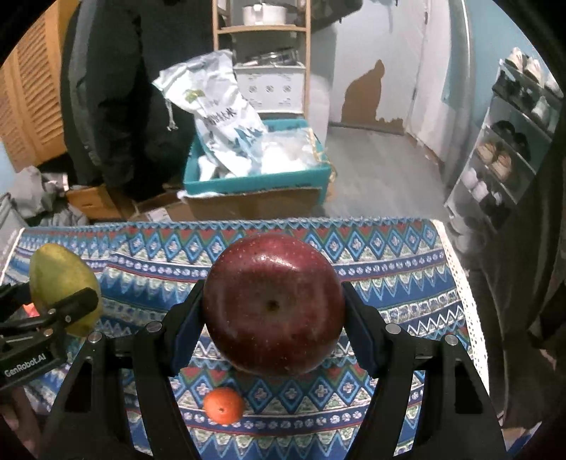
1. Under 35 inches from the camera, the surface at (175, 155)?
yes
2. Calculate the distance from the dark red apple located at (272, 304) to the surface at (87, 209). Give it in inches. Round it. Number only.
44
3. What depth does the camera see the surface at (341, 236) at? Give it in inches. Round it. Number only.
13
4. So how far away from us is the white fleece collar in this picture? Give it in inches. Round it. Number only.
white fleece collar not visible
